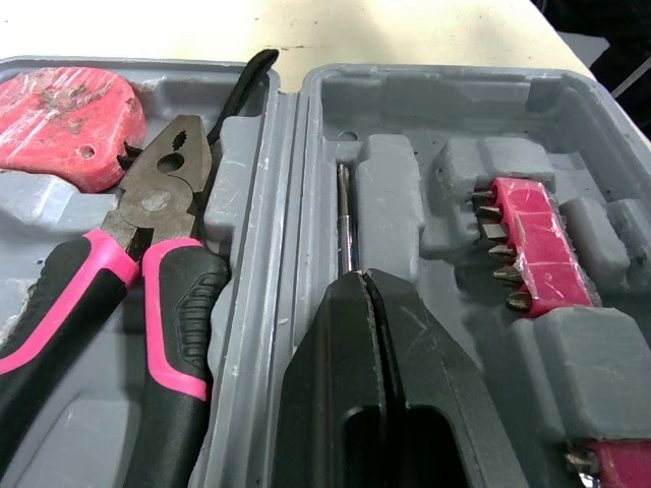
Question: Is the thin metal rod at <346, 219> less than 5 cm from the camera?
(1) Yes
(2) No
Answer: (2) No

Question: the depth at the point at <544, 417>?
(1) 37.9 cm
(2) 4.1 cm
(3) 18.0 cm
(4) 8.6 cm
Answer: (4) 8.6 cm

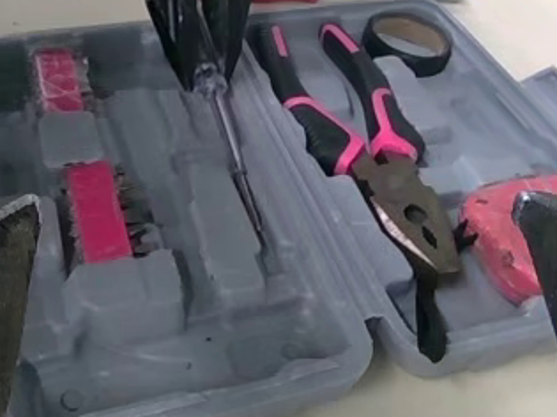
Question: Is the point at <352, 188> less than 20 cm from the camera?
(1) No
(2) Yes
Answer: (1) No

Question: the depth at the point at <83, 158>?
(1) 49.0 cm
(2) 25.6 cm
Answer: (2) 25.6 cm

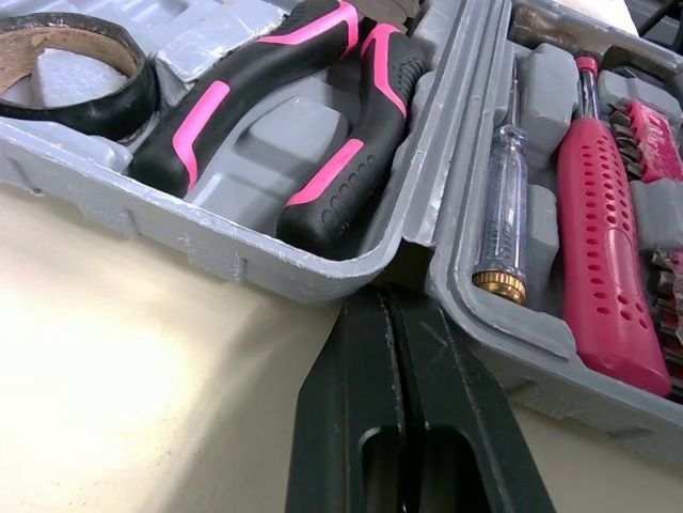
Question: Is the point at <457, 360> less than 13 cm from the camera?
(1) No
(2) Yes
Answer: (2) Yes

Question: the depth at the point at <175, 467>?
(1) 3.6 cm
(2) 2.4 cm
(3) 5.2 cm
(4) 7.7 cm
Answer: (4) 7.7 cm

